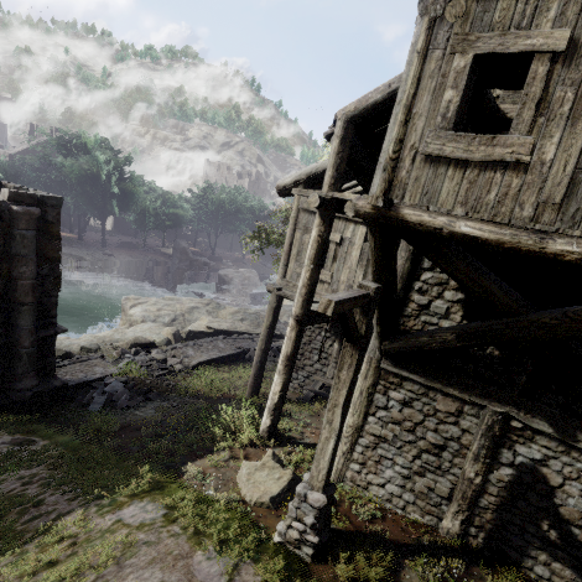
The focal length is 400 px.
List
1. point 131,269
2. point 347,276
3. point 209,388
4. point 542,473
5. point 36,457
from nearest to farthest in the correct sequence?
point 542,473 < point 36,457 < point 347,276 < point 209,388 < point 131,269

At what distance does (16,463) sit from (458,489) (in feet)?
28.6

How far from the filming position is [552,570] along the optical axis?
628 centimetres

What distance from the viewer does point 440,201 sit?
539 centimetres

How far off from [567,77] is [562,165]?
0.98 meters

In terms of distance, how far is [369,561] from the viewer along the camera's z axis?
21.1 ft

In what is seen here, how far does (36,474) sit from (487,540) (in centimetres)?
876

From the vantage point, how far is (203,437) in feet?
33.5

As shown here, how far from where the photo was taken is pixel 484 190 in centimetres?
507

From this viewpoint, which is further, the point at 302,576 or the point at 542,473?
the point at 542,473

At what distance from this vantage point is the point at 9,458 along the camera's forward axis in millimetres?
8051

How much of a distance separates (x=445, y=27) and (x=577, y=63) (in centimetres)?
169

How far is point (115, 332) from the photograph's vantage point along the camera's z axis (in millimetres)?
21080

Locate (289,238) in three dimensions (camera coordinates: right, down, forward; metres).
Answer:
(-0.04, -1.57, 12.58)

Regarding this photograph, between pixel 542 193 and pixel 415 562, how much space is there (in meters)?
6.24

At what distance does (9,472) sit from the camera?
7.64 meters

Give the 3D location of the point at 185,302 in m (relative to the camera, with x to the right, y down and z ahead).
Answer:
(-7.16, 0.94, 27.29)

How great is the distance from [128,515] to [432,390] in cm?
599

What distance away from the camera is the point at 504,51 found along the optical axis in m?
4.92

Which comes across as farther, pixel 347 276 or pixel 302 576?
pixel 347 276

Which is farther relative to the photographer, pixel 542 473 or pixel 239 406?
pixel 239 406

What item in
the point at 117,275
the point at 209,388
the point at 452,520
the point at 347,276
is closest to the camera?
the point at 452,520

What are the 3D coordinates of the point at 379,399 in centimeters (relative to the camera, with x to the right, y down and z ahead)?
(188, 231, 811)
